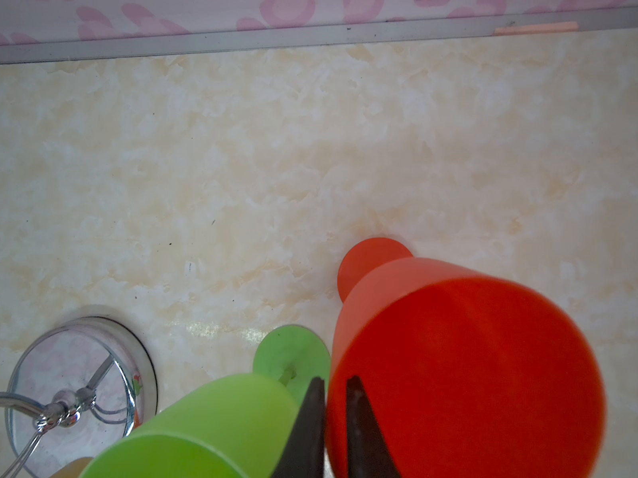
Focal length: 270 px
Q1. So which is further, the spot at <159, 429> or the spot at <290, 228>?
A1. the spot at <290, 228>

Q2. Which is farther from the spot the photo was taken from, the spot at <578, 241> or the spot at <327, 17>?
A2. the spot at <327, 17>

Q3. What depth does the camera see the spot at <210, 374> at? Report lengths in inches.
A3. approx. 10.5 inches

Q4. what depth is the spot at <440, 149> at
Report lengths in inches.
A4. approx. 9.8 inches

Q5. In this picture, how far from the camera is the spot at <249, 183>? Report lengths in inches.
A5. approx. 10.8 inches

